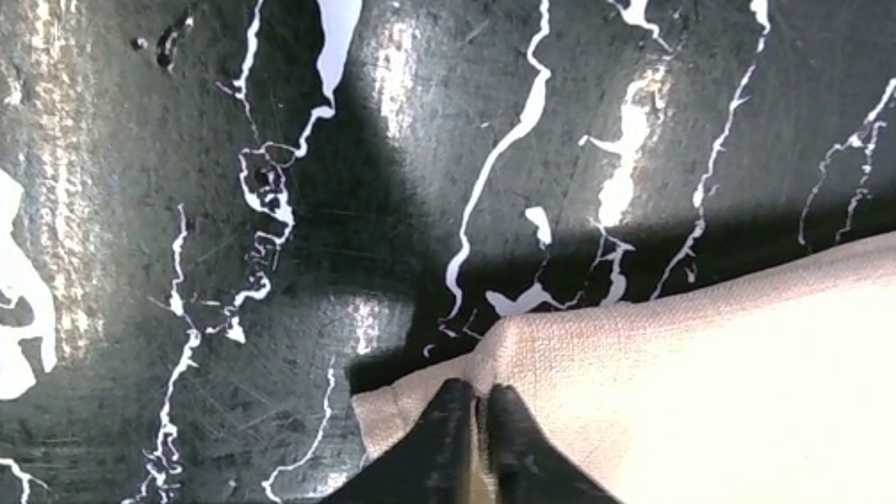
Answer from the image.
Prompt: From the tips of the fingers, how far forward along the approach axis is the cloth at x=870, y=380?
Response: Around 40 mm forward.

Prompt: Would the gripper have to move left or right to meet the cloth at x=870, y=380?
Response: Right, judging by the image.

